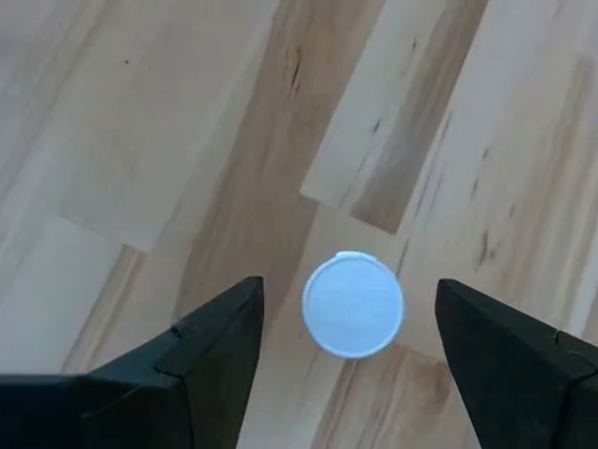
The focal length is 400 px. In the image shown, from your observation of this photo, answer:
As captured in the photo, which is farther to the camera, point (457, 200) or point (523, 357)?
point (457, 200)

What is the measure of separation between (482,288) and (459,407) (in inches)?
1.93

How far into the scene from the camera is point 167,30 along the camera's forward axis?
0.596ft

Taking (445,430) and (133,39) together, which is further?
(133,39)

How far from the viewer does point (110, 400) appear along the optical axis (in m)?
0.039

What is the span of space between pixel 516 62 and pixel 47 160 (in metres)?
0.210

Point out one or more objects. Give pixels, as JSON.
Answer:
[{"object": "white cap", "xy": [351, 306]}]

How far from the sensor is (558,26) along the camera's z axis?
7.15 inches

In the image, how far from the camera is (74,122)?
0.176 m

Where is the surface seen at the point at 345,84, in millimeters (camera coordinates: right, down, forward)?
(21, -62, 178)

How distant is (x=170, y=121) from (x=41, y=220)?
66 millimetres

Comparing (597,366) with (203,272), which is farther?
(203,272)

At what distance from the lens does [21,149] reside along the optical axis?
6.86 inches

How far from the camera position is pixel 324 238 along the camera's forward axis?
16.9cm

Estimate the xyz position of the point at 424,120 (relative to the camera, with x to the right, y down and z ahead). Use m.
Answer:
(0.056, -0.046, 0.176)

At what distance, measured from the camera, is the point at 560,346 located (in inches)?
2.63

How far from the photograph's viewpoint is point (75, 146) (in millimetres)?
174
